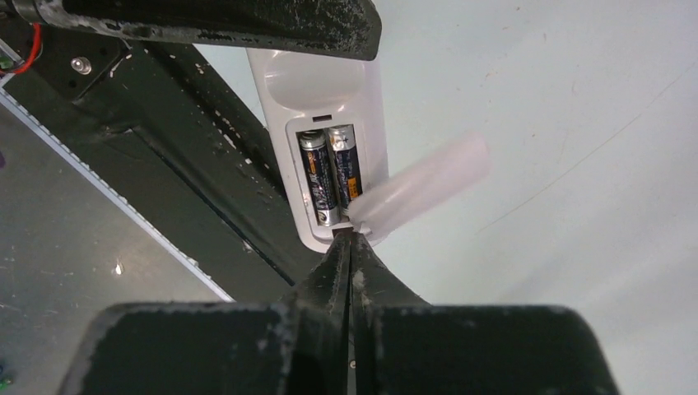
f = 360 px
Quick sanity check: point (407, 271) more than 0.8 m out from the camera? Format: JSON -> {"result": false}
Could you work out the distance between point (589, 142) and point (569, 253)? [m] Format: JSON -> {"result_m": 0.121}
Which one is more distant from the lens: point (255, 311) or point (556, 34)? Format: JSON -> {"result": "point (556, 34)"}
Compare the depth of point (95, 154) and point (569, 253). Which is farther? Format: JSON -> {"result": "point (569, 253)"}
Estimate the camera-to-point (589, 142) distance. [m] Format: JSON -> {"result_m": 0.340}
